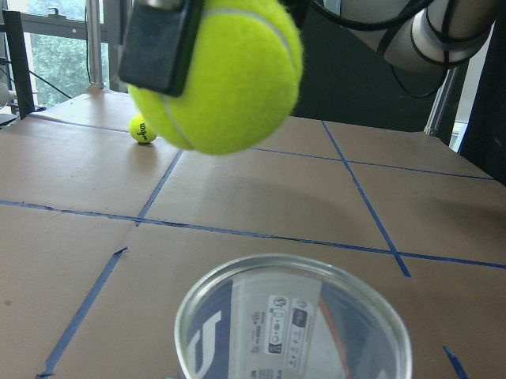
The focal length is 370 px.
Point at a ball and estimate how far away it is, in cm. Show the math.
Position in the image: (239, 95)
Edge pixels: (193, 46), (281, 124)
Size in pixels = sqrt((281 - 193)**2 + (124 - 46)**2) = 118 px
Actual size ~ 4.1 cm
Depth = focal length * actual size / size in pixels = 370 * 4.1 / 118 = 12.9 cm
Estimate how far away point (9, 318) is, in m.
0.37
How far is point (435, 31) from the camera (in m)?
0.46
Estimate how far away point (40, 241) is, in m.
0.49
